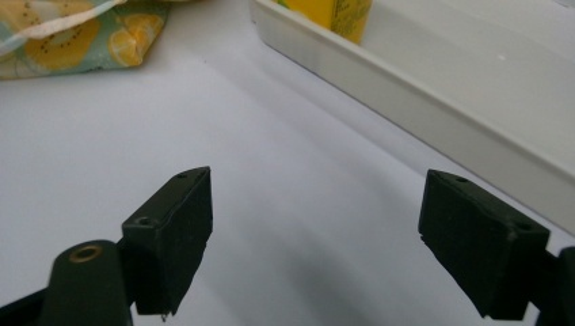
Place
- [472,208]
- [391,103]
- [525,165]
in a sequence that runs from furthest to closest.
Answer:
[391,103] > [525,165] > [472,208]

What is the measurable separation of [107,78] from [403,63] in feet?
0.657

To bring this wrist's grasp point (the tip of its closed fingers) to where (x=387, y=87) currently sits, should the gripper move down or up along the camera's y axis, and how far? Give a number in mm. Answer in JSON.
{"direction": "up", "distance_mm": 47}

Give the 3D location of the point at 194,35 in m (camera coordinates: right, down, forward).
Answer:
(-0.067, -0.092, 0.214)

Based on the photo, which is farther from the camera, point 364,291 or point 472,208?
point 364,291

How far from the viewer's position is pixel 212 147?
17.2 cm

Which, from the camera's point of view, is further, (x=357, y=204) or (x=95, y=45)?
(x=95, y=45)

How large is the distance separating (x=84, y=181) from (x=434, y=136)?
195mm

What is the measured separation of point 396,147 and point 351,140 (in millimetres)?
26

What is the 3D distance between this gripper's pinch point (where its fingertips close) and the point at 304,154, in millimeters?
59

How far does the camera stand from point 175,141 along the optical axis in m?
0.174

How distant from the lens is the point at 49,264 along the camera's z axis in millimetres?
143

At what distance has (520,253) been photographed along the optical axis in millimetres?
64

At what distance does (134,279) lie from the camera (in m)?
0.066

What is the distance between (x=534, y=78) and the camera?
195 mm

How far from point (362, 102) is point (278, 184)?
2.93 inches

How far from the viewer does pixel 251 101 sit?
0.187 m

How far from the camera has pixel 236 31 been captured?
21.6cm

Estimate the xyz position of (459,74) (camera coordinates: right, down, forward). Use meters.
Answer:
(0.116, -0.060, 0.197)

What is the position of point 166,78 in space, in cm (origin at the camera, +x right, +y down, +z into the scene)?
(-8.1, -5.6, 19.6)

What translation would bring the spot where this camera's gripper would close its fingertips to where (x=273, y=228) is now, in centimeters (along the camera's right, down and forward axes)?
(-1.6, 2.7, 3.8)

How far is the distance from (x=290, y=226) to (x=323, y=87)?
0.306 ft

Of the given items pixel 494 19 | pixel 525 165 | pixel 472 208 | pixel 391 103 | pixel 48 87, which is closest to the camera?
pixel 472 208

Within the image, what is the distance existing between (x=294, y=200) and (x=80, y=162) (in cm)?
12.5

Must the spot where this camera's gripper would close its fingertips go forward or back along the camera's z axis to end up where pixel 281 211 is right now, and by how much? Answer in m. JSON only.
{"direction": "forward", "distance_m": 0.043}

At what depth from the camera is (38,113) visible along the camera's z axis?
18.4 cm
